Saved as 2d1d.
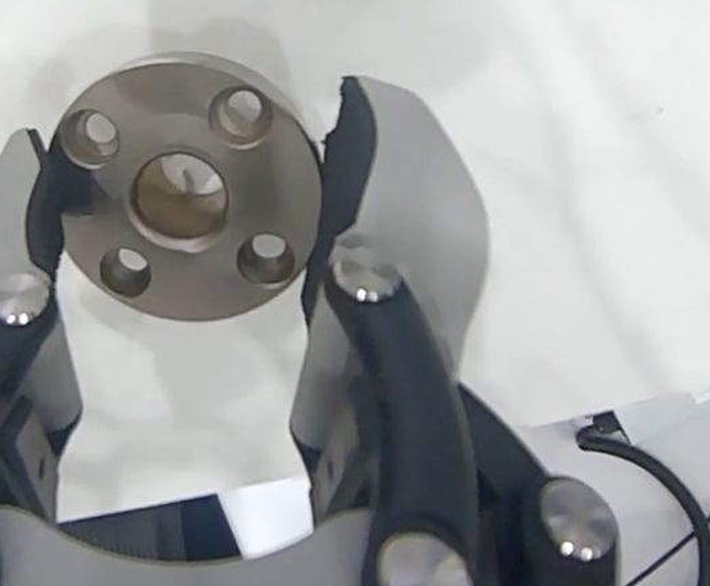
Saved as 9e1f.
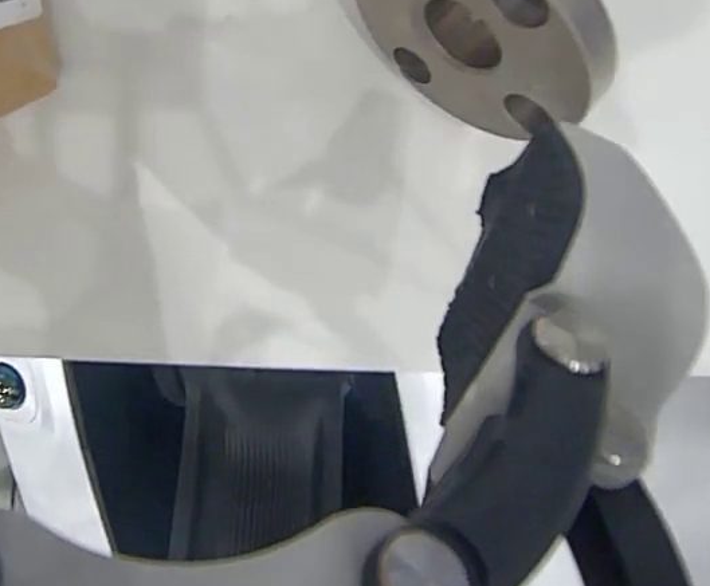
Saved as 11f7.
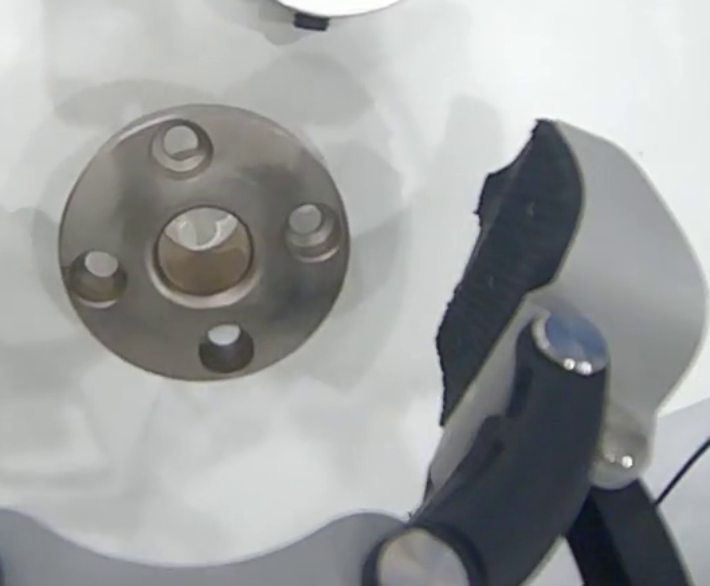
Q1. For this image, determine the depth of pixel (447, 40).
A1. It's about 13.4 cm away.

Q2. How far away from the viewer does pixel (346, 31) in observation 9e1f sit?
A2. The camera is 15.4 cm from pixel (346, 31) in observation 9e1f.

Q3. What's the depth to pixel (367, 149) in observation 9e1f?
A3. 17.2 cm.

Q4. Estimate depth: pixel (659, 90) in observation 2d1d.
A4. Around 14.1 cm.

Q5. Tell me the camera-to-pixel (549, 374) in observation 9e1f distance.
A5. It's roughly 8.1 cm from the lens.

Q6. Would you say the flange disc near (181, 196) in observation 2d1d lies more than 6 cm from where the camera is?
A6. yes

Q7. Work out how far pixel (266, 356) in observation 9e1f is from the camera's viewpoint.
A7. Its depth is about 22.0 cm.

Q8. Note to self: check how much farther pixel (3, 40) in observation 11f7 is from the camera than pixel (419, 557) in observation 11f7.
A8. Close to 4.5 cm.

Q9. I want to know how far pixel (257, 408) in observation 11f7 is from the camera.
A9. Approximately 16.6 cm.

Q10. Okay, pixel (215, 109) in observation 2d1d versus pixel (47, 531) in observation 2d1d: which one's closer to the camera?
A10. Should be pixel (47, 531) in observation 2d1d.

